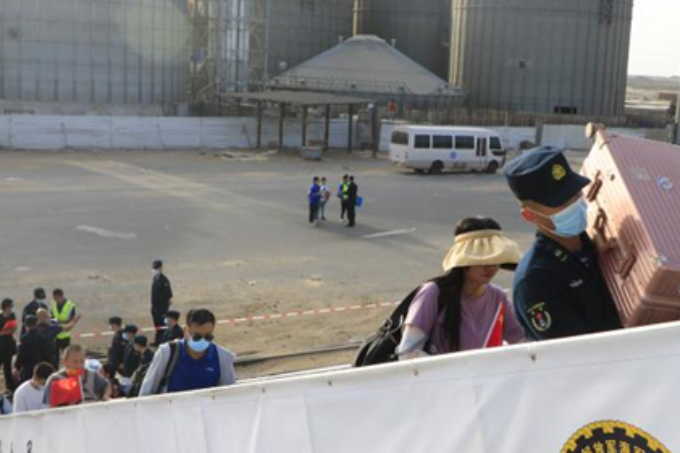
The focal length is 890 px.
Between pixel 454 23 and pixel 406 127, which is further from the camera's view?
pixel 454 23

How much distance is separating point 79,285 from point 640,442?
17.1 meters

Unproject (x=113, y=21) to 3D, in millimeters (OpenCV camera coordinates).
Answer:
(-12129, -11072, 49703)

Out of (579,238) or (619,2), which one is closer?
(579,238)

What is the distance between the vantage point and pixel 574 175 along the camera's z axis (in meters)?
3.66

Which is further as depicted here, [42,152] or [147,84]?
[147,84]

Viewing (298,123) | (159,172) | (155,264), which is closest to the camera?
(155,264)

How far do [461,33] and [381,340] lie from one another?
5923cm

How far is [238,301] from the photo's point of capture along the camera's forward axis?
17.5 metres

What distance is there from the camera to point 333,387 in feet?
11.4

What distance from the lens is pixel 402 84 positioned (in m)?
55.5

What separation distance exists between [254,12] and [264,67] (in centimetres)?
397

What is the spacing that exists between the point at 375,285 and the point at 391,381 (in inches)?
624

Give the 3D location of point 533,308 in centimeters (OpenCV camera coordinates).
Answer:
(77, 33, 350)

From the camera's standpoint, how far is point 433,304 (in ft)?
12.6

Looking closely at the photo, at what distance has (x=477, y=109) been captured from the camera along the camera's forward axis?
60210 mm

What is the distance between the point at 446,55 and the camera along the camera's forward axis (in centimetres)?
6910

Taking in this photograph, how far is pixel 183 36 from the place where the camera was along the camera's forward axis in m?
52.8

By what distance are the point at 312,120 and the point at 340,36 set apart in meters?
18.9

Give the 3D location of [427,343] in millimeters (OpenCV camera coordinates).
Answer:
(384, 512, 3881)

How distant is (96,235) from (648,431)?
2188cm

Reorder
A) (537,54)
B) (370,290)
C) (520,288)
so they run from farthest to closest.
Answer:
(537,54) > (370,290) > (520,288)

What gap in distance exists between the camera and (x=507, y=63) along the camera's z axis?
59158 millimetres
